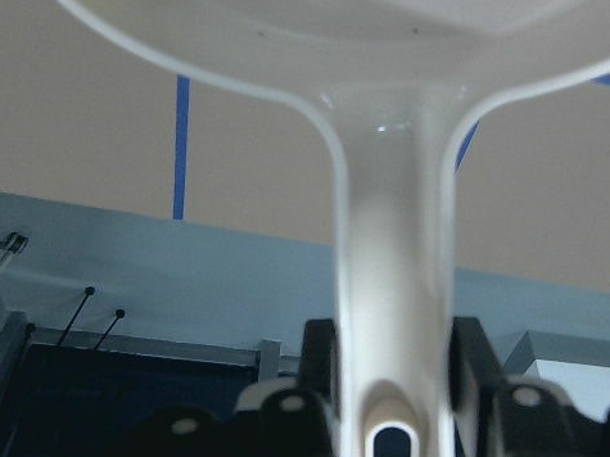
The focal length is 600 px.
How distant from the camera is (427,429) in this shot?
0.153m

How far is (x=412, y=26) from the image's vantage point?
0.612 feet

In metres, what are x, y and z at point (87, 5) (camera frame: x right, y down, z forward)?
(-0.053, -0.055, 0.153)

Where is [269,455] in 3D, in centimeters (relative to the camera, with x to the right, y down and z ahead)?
(-0.5, 3.5, 9.4)

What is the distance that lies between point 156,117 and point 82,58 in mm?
66

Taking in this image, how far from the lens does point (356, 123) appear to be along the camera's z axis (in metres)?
0.157

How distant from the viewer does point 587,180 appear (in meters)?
0.504

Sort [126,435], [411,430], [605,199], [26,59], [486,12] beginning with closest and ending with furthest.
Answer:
1. [126,435]
2. [411,430]
3. [486,12]
4. [26,59]
5. [605,199]

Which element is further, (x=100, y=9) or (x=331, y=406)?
(x=100, y=9)

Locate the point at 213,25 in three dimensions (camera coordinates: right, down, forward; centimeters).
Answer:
(-2.7, -6.1, 18.2)

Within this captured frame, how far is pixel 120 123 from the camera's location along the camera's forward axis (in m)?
0.491

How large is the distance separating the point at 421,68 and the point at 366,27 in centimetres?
3.1

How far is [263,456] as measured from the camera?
0.093 m

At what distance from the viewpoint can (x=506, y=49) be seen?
0.567 feet

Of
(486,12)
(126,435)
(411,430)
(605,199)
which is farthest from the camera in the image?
(605,199)

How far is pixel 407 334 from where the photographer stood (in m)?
0.154

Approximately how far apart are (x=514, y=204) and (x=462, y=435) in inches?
16.79

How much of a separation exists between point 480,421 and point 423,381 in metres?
0.035

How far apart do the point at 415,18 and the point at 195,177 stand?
14.21 inches

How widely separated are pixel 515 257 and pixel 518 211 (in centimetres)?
5.9

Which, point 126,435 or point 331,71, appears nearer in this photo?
point 126,435

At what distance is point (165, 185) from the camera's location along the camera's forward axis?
0.530 metres

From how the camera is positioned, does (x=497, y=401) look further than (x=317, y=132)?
No
